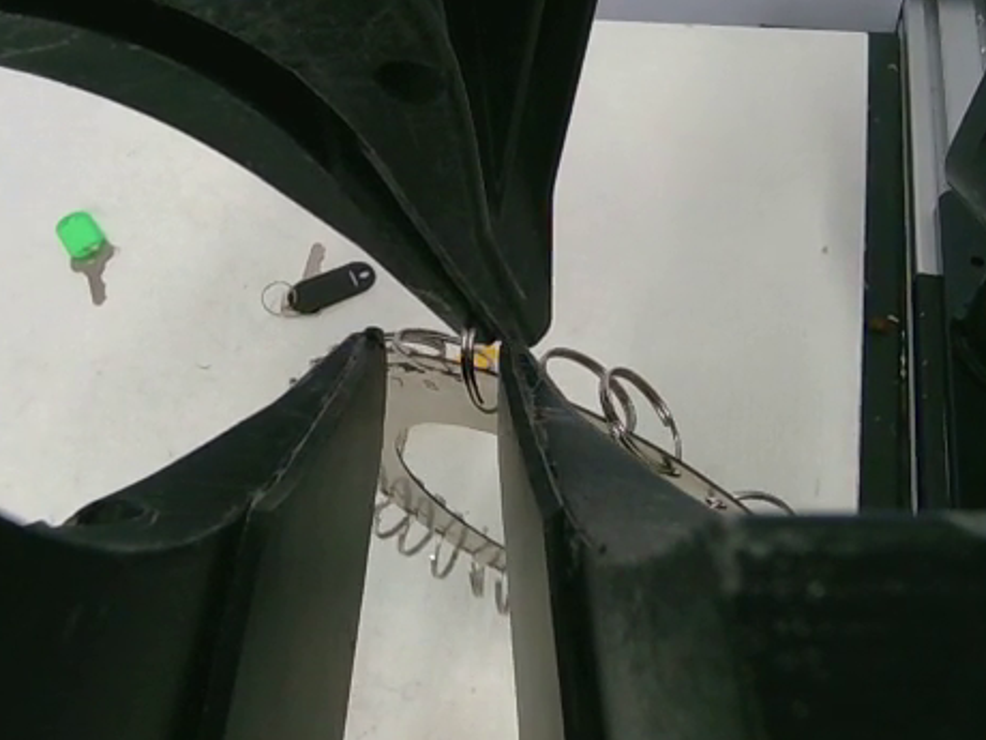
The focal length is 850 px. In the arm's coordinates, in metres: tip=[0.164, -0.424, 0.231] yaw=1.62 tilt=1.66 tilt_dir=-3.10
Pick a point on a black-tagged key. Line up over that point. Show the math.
Black-tagged key: at (329, 288)
Going straight down, the gripper lands at: (436, 357)
Error right in the image ≈ -0.103 m
Error up in the image ≈ 0.214 m
Image right, in the arm's axes = (cos(yaw), sin(yaw)) = (cos(1.62), sin(1.62)) = (-0.049, 0.999)
Image up, in the arm's axes = (-sin(yaw), cos(yaw)) = (-0.999, -0.049)
Move = error right × image right + error up × image up = -0.103 × (-0.049, 0.999) + 0.214 × (-0.999, -0.049) = (-0.209, -0.113) m
New position = tip + move = (0.164, -0.424) + (-0.209, -0.113) = (-0.045, -0.537) m
Length of the move = √((-0.209)² + (-0.113)²) = 0.238 m
Lined up before the move (within 0.02 m)? 0.238 ≥ 0.02, so no
